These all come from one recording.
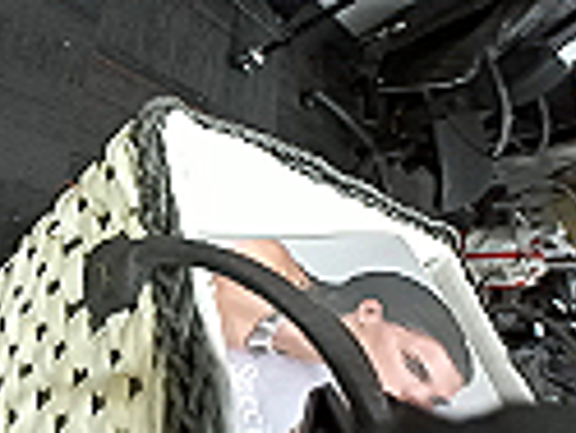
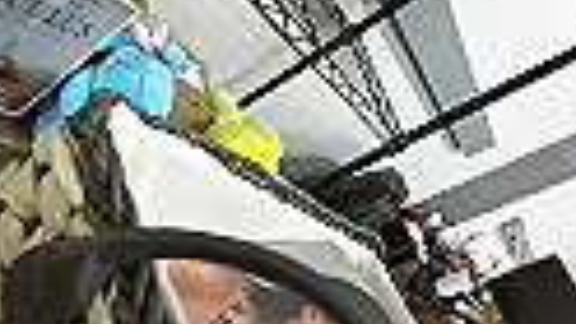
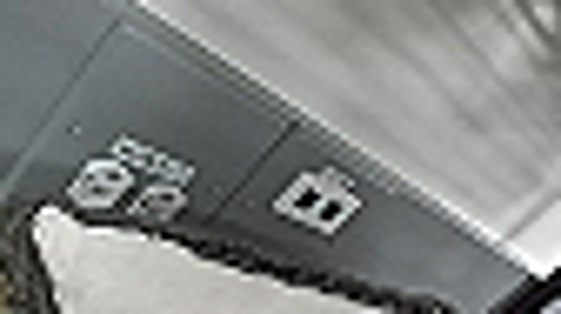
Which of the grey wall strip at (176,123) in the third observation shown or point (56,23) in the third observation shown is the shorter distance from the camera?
Point (56,23) in the third observation shown.

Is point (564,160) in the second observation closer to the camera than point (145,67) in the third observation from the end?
No.

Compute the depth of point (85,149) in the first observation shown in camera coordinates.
90 centimeters.

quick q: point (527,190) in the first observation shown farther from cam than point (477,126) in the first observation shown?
Yes.

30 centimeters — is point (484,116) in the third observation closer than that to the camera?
No.

